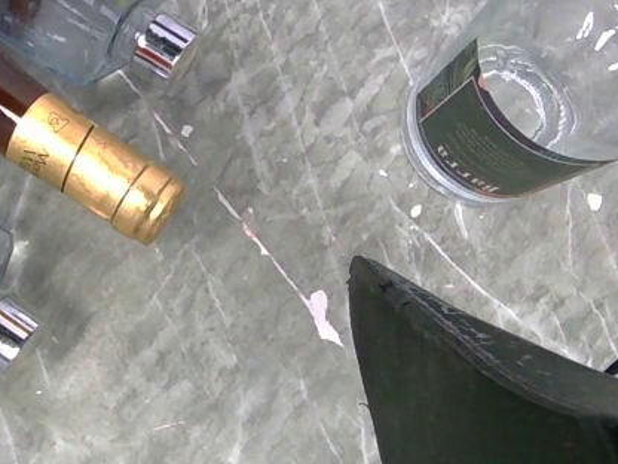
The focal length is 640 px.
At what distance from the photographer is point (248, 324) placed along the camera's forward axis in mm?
366

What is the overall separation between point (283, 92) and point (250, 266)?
10.7 centimetres

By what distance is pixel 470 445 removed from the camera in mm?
94

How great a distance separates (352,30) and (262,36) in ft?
0.185

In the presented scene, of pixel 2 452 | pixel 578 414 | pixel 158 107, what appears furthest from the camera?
pixel 158 107

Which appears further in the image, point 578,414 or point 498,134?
point 498,134

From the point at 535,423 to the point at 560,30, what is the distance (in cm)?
21.7

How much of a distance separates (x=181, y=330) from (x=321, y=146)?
0.136m

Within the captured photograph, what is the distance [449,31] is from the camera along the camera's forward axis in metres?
0.414

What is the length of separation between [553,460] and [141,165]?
18.1 cm

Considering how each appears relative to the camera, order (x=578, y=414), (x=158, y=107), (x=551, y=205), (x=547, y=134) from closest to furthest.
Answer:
(x=578, y=414), (x=547, y=134), (x=158, y=107), (x=551, y=205)

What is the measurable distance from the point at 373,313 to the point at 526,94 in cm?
17.3

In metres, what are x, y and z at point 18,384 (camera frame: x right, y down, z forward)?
(-0.161, 0.085, 0.338)

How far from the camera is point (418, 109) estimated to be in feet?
1.215

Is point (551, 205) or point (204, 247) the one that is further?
point (551, 205)

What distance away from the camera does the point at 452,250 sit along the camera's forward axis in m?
0.394

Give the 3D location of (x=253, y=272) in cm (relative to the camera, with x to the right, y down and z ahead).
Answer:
(-3.3, 2.3, 37.1)

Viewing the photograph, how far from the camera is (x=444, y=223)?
39.5cm

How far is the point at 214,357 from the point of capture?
1.183ft

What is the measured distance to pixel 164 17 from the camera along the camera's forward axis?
0.299 meters

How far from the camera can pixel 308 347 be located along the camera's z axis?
0.371 meters

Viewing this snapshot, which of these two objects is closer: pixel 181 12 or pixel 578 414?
pixel 578 414

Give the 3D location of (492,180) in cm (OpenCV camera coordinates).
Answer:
(8.9, -2.6, 33.9)
